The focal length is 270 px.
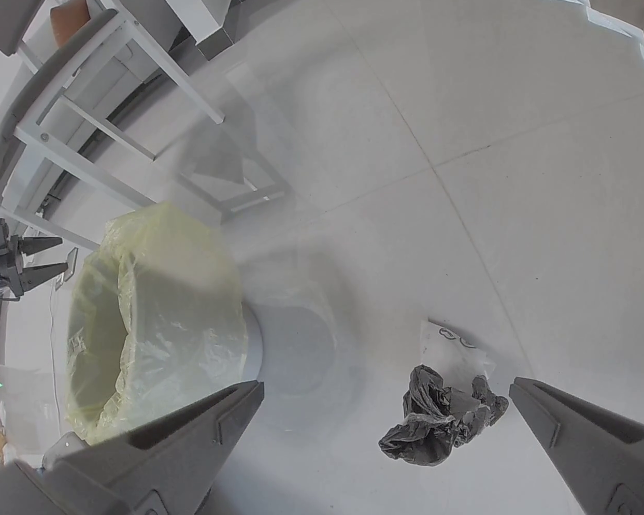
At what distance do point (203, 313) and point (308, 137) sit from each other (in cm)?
43.4

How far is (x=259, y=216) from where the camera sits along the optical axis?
0.548m

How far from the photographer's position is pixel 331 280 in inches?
17.12

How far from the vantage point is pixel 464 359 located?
0.268m

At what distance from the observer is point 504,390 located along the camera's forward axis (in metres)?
0.274

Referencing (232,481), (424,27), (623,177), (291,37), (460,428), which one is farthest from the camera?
(291,37)

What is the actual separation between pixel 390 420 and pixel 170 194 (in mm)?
785

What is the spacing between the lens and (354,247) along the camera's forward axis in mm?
433

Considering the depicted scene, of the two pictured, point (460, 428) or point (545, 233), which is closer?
point (460, 428)

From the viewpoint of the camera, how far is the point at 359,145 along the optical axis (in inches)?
19.57

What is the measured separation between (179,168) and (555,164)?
3.086 ft

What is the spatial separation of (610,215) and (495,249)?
209mm

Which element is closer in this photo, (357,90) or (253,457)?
(253,457)

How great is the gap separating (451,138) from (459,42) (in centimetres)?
34.3

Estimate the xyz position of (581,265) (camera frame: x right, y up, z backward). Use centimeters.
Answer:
(36.2, -1.3, -26.6)

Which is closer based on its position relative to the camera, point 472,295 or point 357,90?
point 472,295

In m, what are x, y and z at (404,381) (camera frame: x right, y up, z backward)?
(0.108, -0.173, -0.339)

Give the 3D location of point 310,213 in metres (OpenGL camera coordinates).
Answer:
(-0.022, 0.080, -0.493)

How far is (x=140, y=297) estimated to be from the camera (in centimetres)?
24.8

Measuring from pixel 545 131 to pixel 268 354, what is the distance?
629mm

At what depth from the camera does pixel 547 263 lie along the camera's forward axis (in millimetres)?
291

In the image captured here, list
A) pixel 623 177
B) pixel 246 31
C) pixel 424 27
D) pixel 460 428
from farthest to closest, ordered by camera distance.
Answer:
pixel 246 31 > pixel 424 27 > pixel 623 177 > pixel 460 428

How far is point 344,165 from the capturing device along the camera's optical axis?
496mm
